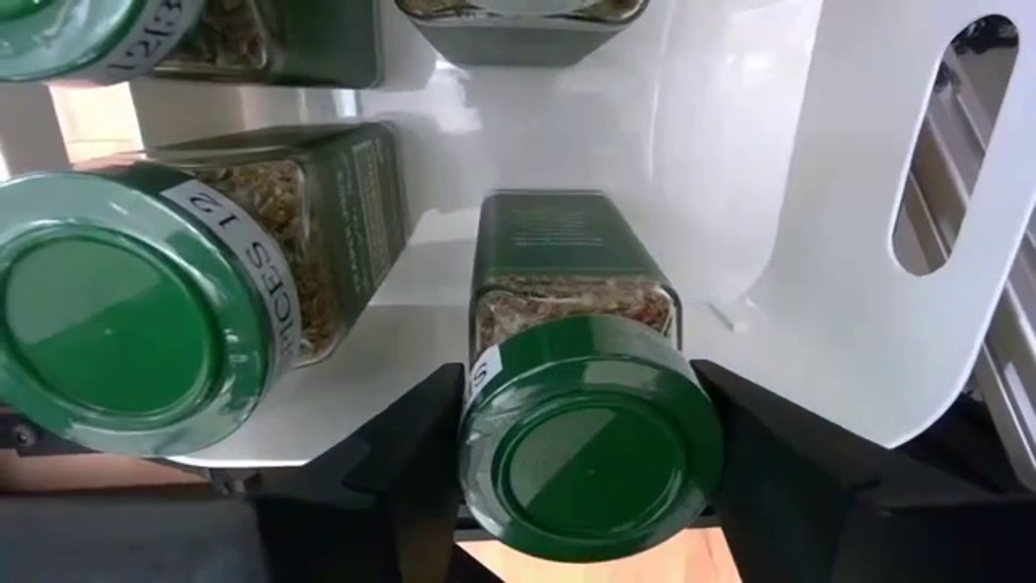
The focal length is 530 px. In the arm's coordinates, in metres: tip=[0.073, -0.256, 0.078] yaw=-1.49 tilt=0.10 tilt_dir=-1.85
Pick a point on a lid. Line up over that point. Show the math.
Lid: pixel (591, 451)
Going straight down, the gripper lands at: (570, 388)
Error right in the picture ≈ -0.002 m
Error up in the picture ≈ 0.008 m, after correcting for the viewing angle (in raw pixels, the point is below the landing spot)
Picture right, in the arm's axes = (cos(yaw), sin(yaw)) = (cos(-1.49), sin(-1.49)) = (0.081, -0.997)
Picture up, in the arm's axes = (-sin(yaw), cos(yaw)) = (0.997, 0.081)
Move = error right × picture right + error up × picture up = -0.002 × (0.081, -0.997) + 0.008 × (0.997, 0.081) = (0.008, 0.003) m
Goal = tip + move = (0.073, -0.256) + (0.008, 0.003) = (0.081, -0.253) m
Distance to move = √(0.008² + 0.003²) = 0.009 m
Lined up already (within 0.02 m)? 0.009 < 0.02, so yes
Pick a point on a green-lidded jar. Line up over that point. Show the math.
Green-lidded jar: pixel (199, 258)
Going straight down, the gripper lands at: (570, 388)
Error right in the picture ≈ -0.057 m
Error up in the picture ≈ 0.037 m
Picture right, in the arm's axes = (cos(yaw), sin(yaw)) = (cos(-1.49), sin(-1.49)) = (0.081, -0.997)
Picture up, in the arm's axes = (-sin(yaw), cos(yaw)) = (0.997, 0.081)
Move = error right × picture right + error up × picture up = -0.057 × (0.081, -0.997) + 0.037 × (0.997, 0.081) = (0.032, 0.060) m
Goal = tip + move = (0.073, -0.256) + (0.032, 0.060) = (0.105, -0.196) m
Distance to move = √(0.032² + 0.060²) = 0.068 m
Lined up already (within 0.02 m)? 0.068 ≥ 0.02, so no
